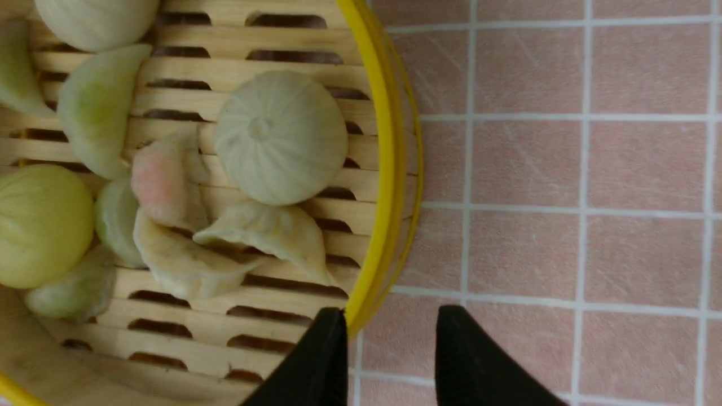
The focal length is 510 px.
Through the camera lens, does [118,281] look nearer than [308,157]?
No

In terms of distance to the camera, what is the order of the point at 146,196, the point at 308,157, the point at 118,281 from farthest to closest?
the point at 118,281 → the point at 146,196 → the point at 308,157

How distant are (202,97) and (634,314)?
0.679 feet

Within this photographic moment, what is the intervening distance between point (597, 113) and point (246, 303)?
170mm

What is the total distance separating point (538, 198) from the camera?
0.732 ft

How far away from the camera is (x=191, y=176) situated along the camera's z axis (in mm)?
222

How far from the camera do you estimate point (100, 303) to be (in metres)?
0.237

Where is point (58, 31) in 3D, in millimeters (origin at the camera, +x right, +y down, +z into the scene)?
(-133, -77, 218)

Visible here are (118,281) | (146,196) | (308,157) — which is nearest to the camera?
(308,157)

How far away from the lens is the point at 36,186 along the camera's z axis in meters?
0.219

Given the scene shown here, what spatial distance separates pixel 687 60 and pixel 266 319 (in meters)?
0.206

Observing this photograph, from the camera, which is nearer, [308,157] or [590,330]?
[308,157]

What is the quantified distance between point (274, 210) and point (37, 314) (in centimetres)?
13.1

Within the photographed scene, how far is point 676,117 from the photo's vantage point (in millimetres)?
209

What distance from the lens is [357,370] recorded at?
0.250m

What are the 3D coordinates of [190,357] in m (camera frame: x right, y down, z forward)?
(-0.081, 0.065, 0.231)

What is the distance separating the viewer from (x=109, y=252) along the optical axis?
0.236 m

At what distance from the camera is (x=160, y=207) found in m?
0.214

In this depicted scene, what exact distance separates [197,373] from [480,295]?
133 mm

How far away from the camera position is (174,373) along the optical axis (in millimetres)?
233

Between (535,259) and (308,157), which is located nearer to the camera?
(308,157)

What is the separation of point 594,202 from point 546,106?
0.150 feet

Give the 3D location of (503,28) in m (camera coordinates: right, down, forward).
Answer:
(0.058, -0.081, 0.225)
